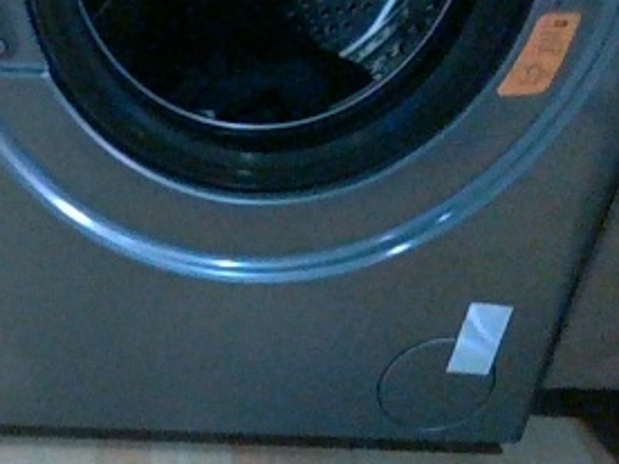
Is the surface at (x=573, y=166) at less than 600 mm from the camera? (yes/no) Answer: No
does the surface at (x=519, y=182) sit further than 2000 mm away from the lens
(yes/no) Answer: No
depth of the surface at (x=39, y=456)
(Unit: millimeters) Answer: 864 mm
